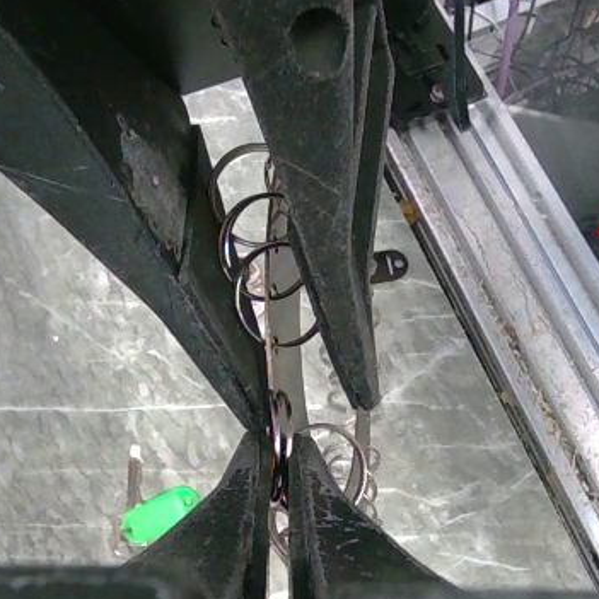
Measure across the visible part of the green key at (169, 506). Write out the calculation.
Physical size ≈ 5.1 cm
Edges: (124, 537), (195, 490)
Size in the image = √((195 - 124)² + (537 - 490)²) = 85 px
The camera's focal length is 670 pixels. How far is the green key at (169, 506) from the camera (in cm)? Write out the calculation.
Distance = focal length · physical size / size in the image = 670 · 5.1 / 85 = 40.2 cm
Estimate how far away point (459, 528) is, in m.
0.395
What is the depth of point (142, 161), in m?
0.113
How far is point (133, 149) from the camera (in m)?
0.110
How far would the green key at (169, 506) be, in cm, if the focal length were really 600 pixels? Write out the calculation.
Distance = focal length · physical size / size in the image = 600 · 5.1 / 85 = 36.0 cm
